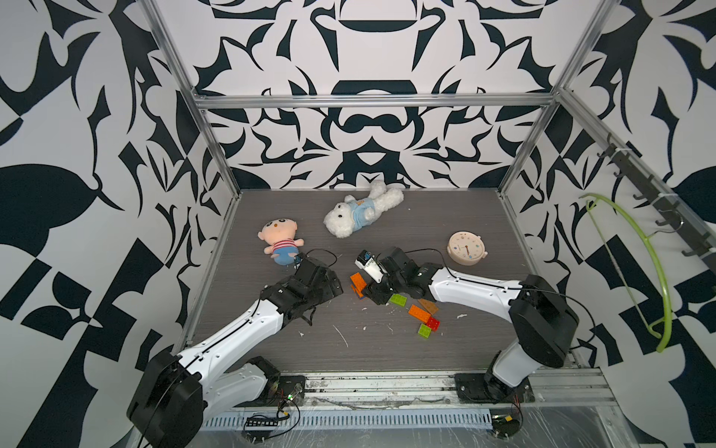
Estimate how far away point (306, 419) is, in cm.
71.6
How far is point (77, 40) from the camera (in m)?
0.560
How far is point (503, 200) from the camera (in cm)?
126.3
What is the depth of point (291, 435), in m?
0.691
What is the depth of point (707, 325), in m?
0.552
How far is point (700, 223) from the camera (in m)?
0.550
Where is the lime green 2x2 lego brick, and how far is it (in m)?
(424, 331), 0.838 m
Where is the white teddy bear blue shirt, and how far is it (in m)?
(345, 217), 1.026 m
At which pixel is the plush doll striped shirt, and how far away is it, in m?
(280, 233), 0.982 m
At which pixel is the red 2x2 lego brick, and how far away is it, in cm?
(434, 324), 85.1 cm
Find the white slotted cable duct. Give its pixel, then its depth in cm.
(414, 417), 71.6 cm
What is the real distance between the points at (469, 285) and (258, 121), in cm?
88.5
